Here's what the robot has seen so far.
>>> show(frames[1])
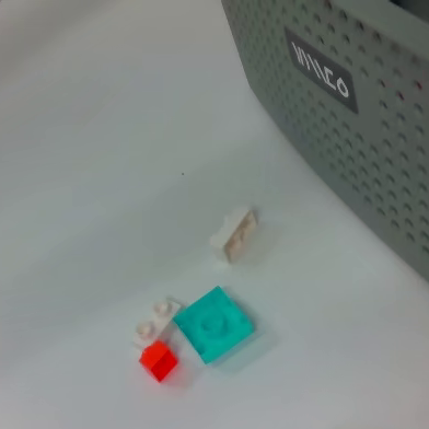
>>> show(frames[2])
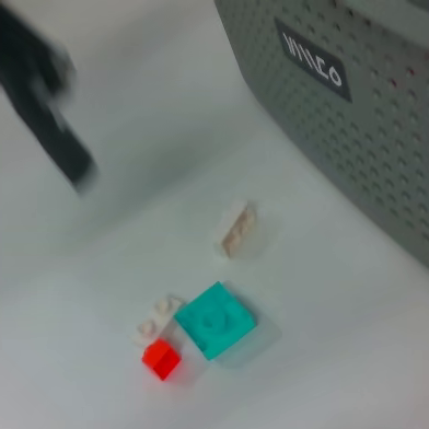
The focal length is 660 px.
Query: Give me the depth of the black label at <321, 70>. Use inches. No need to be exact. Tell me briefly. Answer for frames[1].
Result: The depth at the black label at <321, 70> is 11 inches.
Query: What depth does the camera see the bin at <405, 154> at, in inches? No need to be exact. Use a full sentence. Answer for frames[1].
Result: From the lens, the bin at <405, 154> is about 10 inches away.
